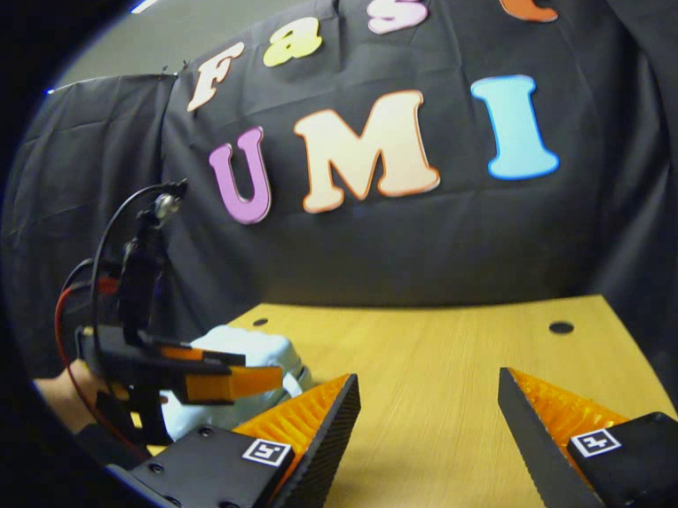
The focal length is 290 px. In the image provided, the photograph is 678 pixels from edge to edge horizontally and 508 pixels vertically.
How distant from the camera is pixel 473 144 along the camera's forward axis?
0.56 metres

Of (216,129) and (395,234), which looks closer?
(395,234)

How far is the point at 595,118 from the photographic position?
0.39 meters

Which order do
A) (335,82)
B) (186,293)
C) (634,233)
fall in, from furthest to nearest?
1. (186,293)
2. (335,82)
3. (634,233)

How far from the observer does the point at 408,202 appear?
664 millimetres

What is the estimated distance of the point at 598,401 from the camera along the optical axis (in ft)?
0.76

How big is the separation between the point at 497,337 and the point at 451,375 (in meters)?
0.15

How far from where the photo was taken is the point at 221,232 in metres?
0.95

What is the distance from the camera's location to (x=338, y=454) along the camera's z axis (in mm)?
95

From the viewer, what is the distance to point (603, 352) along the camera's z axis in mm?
319

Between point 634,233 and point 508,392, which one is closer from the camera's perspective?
point 508,392

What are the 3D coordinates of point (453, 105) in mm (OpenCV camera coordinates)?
(249, -419, 562)

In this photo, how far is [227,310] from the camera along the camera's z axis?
1.09m

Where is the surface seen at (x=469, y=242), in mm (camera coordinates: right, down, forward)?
(308, -32, 620)

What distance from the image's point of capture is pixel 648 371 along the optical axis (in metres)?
0.21

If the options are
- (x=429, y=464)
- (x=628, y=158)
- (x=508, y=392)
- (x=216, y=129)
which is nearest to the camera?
(x=508, y=392)

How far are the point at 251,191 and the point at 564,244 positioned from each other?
0.88m

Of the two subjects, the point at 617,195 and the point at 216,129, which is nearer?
the point at 617,195

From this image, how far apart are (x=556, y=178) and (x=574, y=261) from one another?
0.24 meters

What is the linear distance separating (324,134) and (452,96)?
349 millimetres

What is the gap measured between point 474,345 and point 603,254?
0.44 meters

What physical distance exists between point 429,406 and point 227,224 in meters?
0.85

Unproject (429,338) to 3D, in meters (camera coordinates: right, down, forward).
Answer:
(0.194, 0.215, 0.583)
